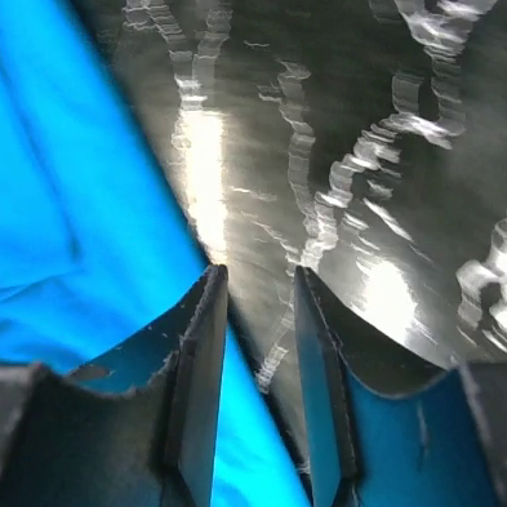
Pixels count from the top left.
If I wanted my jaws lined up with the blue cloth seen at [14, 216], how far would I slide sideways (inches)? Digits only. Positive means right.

-4.1

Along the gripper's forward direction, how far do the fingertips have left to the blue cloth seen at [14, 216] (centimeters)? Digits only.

5.3

